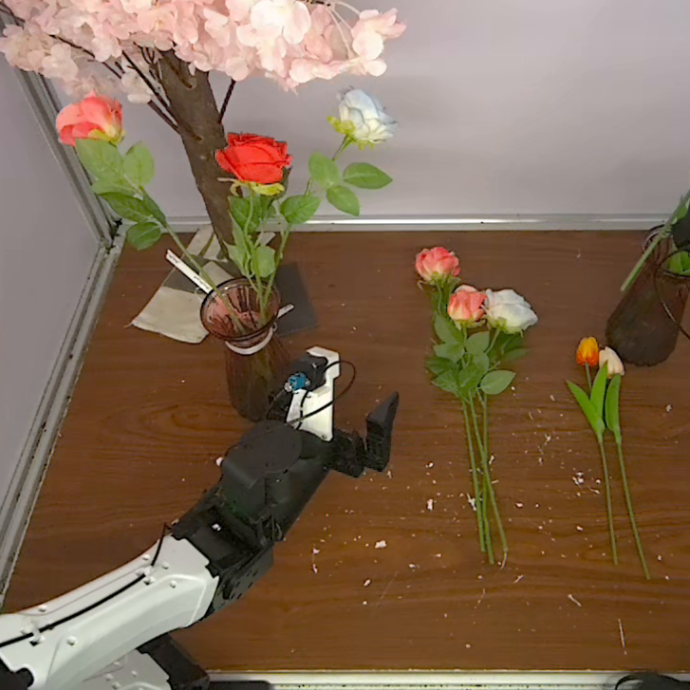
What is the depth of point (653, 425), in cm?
98.0
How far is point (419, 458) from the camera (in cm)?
95.1
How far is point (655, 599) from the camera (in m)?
0.842
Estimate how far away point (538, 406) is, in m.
0.999
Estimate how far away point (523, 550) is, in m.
0.864
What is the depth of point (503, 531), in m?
0.851
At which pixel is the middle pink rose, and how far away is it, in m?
(466, 306), 1.055 m
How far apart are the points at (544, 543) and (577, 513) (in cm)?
6.2
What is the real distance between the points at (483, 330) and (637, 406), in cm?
25.0
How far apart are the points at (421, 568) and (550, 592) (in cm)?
15.8
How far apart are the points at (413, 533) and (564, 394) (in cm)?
30.5
